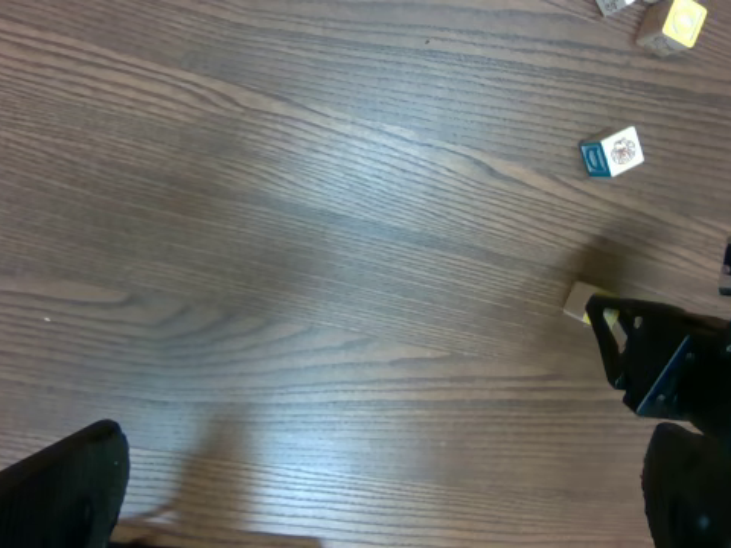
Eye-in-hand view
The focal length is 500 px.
How far is the surface at (573, 452) from where the picture was taken? Roughly is fine. Answer in a sentence.
=> Along the camera's viewing axis, the surface at (573, 452) is 45 cm out.
the depth at the surface at (255, 239)? Roughly is fine. Answer in a sentence.
=> The distance from the camera to the surface at (255, 239) comes out to 37 cm.
Say the depth of the surface at (320, 35). Roughly is fine. Answer in a sentence.
=> The distance between the lens and the surface at (320, 35) is 35 cm.
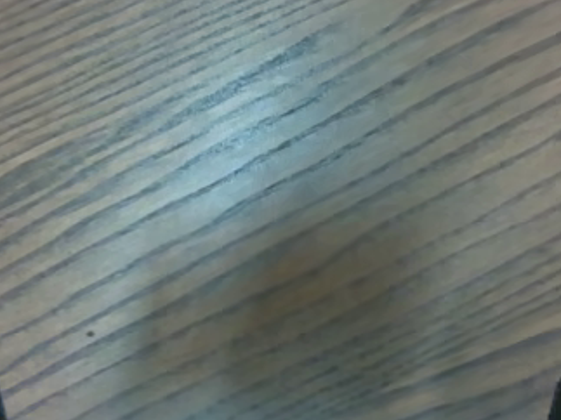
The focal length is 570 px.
How far is the surface at (237, 216) from where the picture was taken? Roughly is fine. Answer in a sentence.
=> Along the camera's viewing axis, the surface at (237, 216) is 19 cm out.
the depth at the surface at (367, 172)? Roughly is fine. Answer in a sentence.
=> The distance from the camera to the surface at (367, 172) comes out to 19 cm.
Say the depth of the surface at (179, 137). Roughly is fine. Answer in a sentence.
=> The distance between the lens and the surface at (179, 137) is 19 cm.
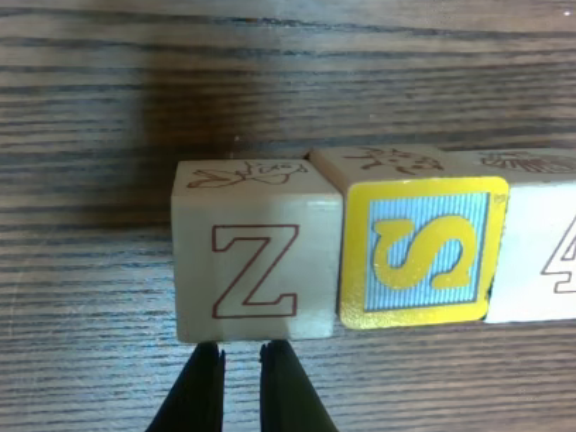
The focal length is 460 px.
How far is the surface at (10, 64) from where the picture was taken? Roughly is fine. Answer in a sentence.
=> Along the camera's viewing axis, the surface at (10, 64) is 9 cm out.
the depth at the surface at (31, 345)? Roughly is fine. Answer in a sentence.
=> The distance from the camera to the surface at (31, 345) comes out to 11 cm.
Say the depth of the surface at (418, 194). Roughly is fine. Answer in a sentence.
=> The distance between the lens and the surface at (418, 194) is 8 cm.
